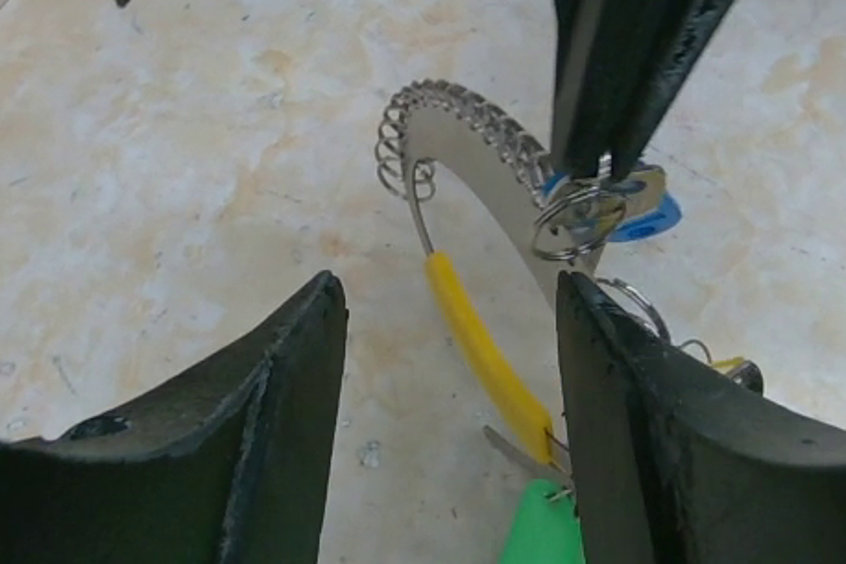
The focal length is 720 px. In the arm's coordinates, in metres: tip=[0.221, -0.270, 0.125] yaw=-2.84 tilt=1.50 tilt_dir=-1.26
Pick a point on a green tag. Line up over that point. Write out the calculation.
Green tag: at (542, 550)
Going straight down, the gripper lands at: (498, 456)
Gap right in the picture ≈ 0.013 m
Gap up in the picture ≈ -0.032 m
Picture right, in the arm's axes = (cos(yaw), sin(yaw)) = (cos(-2.84), sin(-2.84)) = (-0.955, -0.297)
Picture up, in the arm's axes = (-sin(yaw), cos(yaw)) = (0.297, -0.955)
Move = gap right * picture right + gap up * picture up = 0.013 * (-0.955, -0.297) + (-0.032) * (0.297, -0.955) = (-0.022, 0.027) m
New position = tip + move = (0.221, -0.270) + (-0.022, 0.027) = (0.199, -0.243) m
Length of the move = sqrt((-0.022)^2 + 0.027^2) = 0.035 m
Lined up before the move (within 0.02 m)? 0.035 >= 0.02, so no
